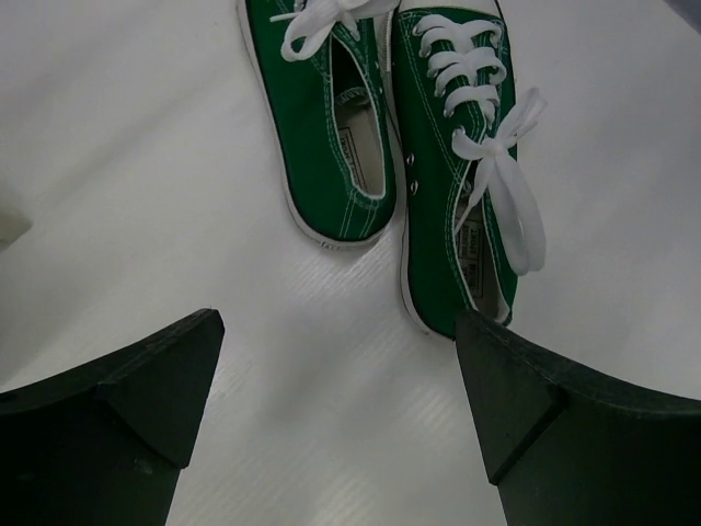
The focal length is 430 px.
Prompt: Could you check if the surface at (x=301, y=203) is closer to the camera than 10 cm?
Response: no

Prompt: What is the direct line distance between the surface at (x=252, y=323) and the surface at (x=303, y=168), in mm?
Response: ~100 mm

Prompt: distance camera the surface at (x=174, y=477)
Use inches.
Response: I'd say 4.4 in.

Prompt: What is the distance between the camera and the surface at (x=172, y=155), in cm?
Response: 27.9 cm or so.

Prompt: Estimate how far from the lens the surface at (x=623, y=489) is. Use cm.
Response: Approximately 6.0 cm.

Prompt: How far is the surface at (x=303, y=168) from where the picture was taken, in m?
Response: The camera is 0.247 m from the surface at (x=303, y=168).

